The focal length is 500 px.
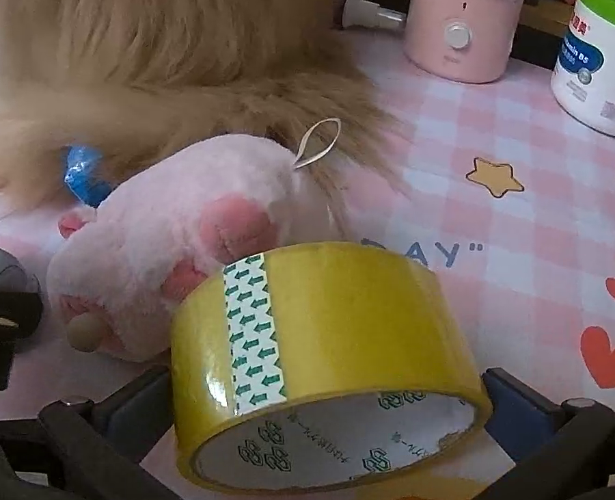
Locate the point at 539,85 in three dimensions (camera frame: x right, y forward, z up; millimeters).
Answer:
(187, 369, 133)

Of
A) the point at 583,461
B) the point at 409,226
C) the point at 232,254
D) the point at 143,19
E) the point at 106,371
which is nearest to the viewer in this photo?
the point at 583,461

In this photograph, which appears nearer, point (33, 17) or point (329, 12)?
point (33, 17)

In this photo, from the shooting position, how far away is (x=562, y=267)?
241 millimetres

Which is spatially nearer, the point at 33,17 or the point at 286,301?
the point at 286,301

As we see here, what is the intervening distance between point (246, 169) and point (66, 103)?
0.471 feet

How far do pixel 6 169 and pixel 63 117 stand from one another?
4.8 cm

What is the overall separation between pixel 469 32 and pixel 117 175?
0.846 feet

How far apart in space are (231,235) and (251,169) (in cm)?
2.4

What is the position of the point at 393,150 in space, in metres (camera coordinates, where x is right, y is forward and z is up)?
(0.051, 0.295, 0.058)

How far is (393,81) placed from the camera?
0.352 metres

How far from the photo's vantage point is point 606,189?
28.8cm

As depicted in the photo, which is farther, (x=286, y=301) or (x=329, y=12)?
(x=329, y=12)

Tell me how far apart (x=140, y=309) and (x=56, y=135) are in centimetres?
12.7

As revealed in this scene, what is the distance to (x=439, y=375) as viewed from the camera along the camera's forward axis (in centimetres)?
10.6

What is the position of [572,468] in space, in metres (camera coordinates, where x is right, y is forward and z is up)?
(0.040, 0.065, -0.033)

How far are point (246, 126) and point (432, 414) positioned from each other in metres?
0.176

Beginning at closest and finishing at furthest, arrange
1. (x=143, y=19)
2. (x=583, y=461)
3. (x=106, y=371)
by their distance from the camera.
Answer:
(x=583, y=461) → (x=106, y=371) → (x=143, y=19)

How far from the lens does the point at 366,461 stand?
0.146 metres

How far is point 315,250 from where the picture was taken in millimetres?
119

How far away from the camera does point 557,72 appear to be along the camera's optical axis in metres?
0.346

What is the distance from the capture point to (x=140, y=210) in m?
0.166

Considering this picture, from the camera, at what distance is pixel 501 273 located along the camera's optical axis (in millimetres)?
236
